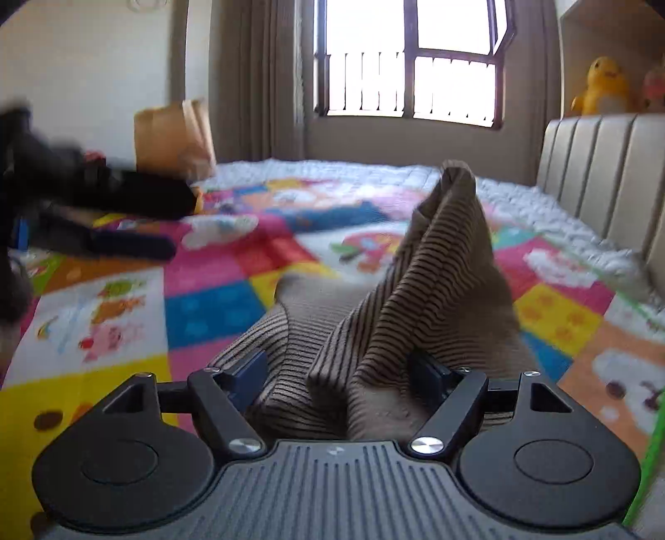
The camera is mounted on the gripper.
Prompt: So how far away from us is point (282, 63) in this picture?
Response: I'd estimate 189.2 centimeters.

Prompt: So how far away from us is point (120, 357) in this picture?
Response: I'd estimate 21.7 centimeters.

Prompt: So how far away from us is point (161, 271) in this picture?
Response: I'd estimate 36.4 centimeters.

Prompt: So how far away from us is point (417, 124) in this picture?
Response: I'd estimate 190.6 centimeters.

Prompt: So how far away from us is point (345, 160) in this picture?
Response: I'd estimate 218.7 centimeters.

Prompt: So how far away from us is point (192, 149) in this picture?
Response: I'd estimate 103.8 centimeters.

